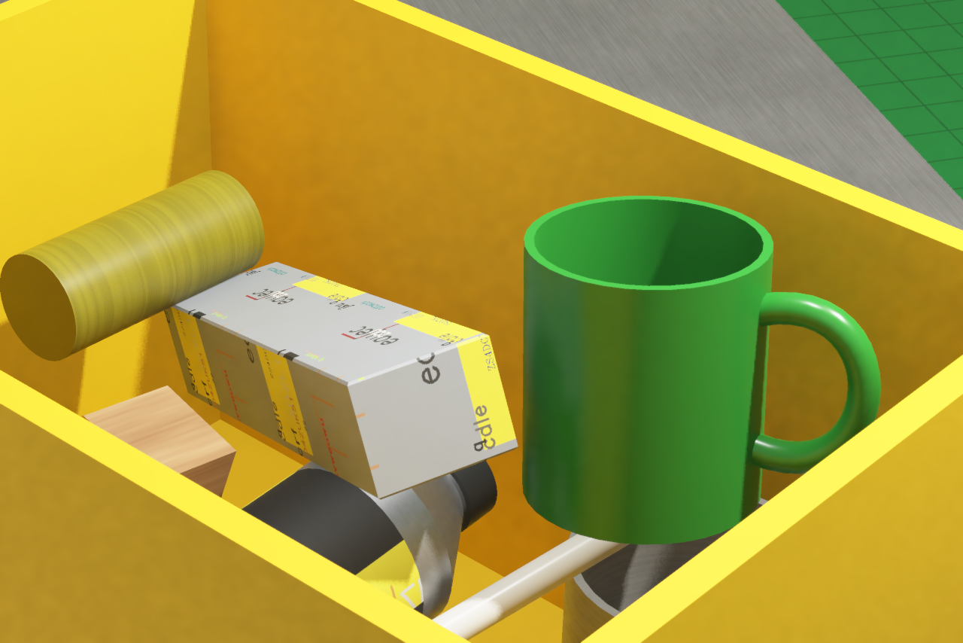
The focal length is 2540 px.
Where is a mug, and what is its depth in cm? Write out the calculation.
Position in the image: (663, 369)
Edges: (522, 369), (878, 371)
Size in pixels = sqrt((878 - 522)^2 + (371 - 369)^2) = 356 px
Physical size: about 10.7 cm
Depth = focal length * physical size / size in pixels = 2540 * 10.7 / 356 = 76.3 cm
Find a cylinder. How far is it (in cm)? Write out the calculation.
Position in the image: (131, 264)
Edges: (9, 321), (254, 203)
Size in pixels = sqrt((254 - 9)^2 + (321 - 203)^2) = 272 px
Physical size: about 9.7 cm
Depth = focal length * physical size / size in pixels = 2540 * 9.7 / 272 = 90.6 cm
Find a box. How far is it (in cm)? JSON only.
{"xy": [344, 377], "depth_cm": 73.3}
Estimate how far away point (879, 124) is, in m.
1.305
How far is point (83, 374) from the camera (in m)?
0.984
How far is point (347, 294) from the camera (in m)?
0.838
